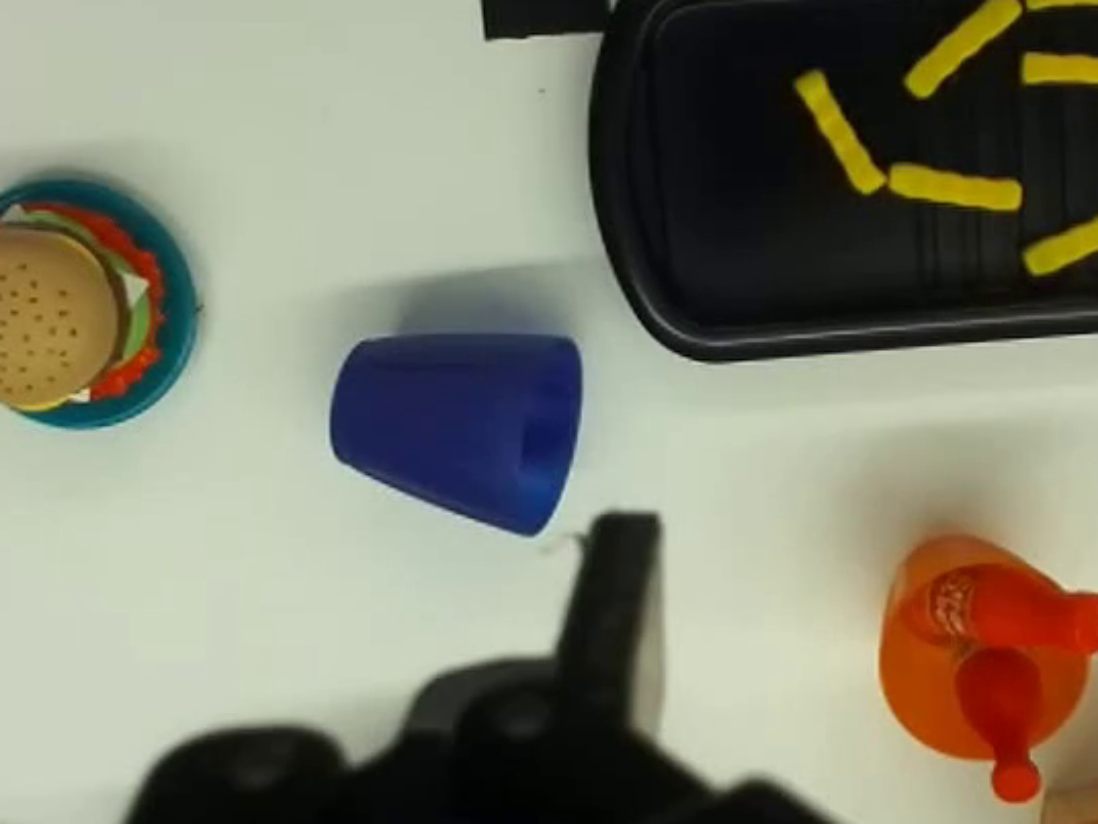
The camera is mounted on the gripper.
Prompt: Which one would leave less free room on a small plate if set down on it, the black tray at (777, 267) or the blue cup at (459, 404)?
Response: the black tray

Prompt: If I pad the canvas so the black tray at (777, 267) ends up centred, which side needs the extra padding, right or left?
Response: right

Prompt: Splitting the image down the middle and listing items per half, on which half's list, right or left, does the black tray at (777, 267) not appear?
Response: left

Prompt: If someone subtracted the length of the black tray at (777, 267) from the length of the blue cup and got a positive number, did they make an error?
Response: yes

